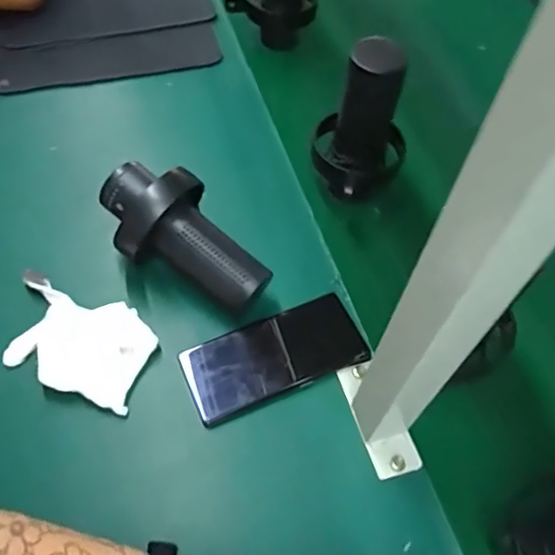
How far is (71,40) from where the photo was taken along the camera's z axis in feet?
2.381

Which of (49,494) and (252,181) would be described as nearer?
(49,494)

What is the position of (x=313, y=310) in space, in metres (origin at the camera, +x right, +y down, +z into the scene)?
(0.034, 0.031, 0.525)

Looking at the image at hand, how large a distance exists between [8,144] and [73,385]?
1.019 feet

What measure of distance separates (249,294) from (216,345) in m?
0.059

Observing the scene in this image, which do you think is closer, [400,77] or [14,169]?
[400,77]

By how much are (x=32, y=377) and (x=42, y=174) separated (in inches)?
9.26

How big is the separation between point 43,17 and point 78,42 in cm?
7.3

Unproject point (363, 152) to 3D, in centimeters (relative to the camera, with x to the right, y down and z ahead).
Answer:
(9.1, -13.1, 57.4)

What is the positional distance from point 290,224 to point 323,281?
0.081 meters

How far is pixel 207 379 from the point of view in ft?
1.586

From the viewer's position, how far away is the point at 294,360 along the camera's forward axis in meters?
0.499

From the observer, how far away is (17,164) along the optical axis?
601 millimetres

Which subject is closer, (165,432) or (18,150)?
(165,432)

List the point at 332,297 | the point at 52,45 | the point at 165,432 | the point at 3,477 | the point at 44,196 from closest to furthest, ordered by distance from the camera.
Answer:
the point at 3,477, the point at 165,432, the point at 332,297, the point at 44,196, the point at 52,45

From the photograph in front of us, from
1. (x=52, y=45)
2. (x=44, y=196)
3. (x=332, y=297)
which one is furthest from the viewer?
(x=52, y=45)

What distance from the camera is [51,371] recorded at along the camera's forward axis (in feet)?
1.540

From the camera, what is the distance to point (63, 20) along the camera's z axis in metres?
0.741

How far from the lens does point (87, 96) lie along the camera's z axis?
679mm

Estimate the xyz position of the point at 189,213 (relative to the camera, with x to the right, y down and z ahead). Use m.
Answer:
(-0.083, -0.061, 0.520)

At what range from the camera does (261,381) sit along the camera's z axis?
0.486 m

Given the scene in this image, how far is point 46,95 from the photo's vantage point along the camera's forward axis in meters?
0.674

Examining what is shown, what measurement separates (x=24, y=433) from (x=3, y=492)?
0.157 ft
